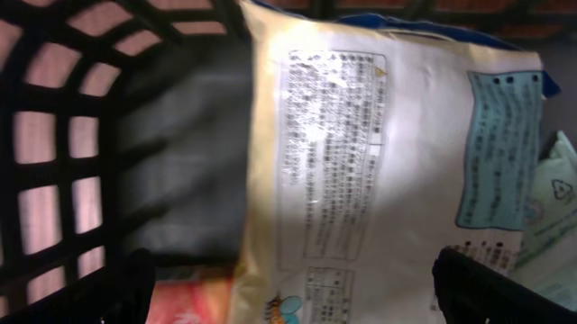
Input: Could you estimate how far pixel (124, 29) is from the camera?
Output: 122 mm
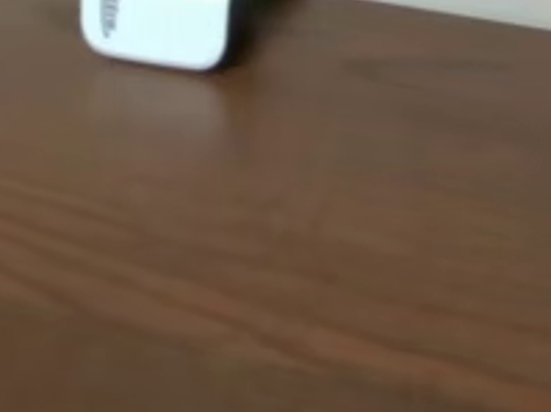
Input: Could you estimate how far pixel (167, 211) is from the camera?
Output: 405 mm
